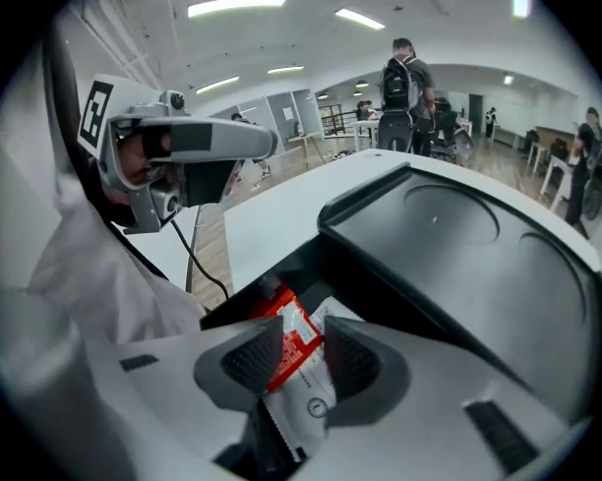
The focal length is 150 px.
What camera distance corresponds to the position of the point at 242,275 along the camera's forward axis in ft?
0.660

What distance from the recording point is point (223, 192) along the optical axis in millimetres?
152

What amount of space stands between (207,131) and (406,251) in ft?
0.504

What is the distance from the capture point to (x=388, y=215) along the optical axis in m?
0.104

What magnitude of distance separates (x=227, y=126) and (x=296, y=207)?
0.730 feet

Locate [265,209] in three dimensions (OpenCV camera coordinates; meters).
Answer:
(-0.084, -0.074, 0.340)

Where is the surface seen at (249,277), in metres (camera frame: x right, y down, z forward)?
(-0.071, 0.051, 0.194)

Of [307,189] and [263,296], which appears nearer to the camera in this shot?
[263,296]

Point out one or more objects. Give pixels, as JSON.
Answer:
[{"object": "white packet", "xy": [309, 406]}]

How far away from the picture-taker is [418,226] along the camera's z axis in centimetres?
8.8

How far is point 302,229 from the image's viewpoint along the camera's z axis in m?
0.238

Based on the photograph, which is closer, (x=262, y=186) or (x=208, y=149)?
(x=208, y=149)

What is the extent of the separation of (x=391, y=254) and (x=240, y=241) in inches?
9.95

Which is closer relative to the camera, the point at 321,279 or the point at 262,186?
the point at 321,279

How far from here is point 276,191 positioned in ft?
1.318

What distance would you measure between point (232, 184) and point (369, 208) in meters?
0.141

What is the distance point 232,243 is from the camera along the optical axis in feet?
0.891

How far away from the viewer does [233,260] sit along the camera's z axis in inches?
9.20
